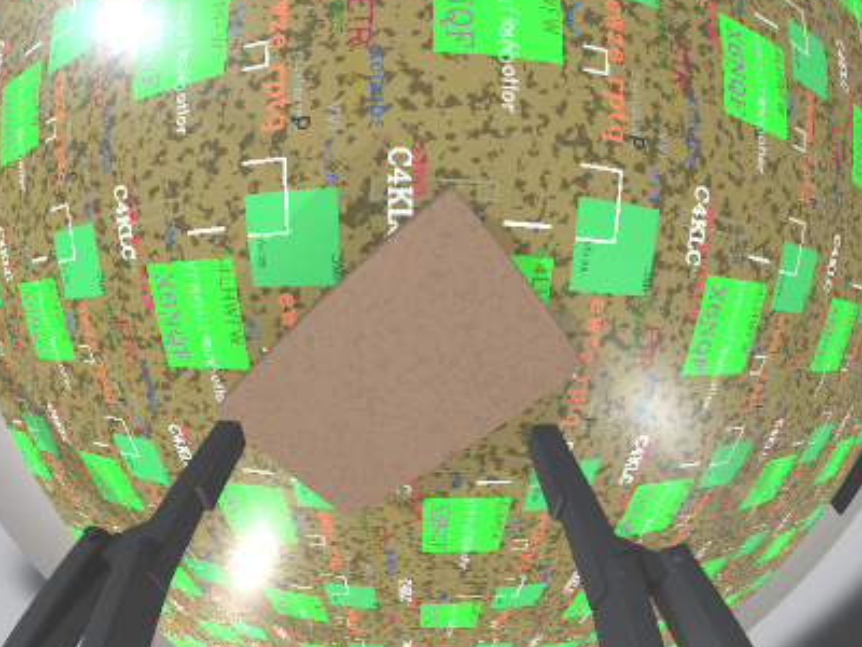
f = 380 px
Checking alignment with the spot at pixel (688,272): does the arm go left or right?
right
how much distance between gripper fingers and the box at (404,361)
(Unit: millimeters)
approx. 65 millimeters
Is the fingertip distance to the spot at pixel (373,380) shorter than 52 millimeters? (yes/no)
no
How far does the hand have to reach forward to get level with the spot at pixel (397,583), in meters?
approx. 0.094 meters
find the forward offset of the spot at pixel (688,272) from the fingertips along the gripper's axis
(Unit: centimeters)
approx. 9.2 centimeters
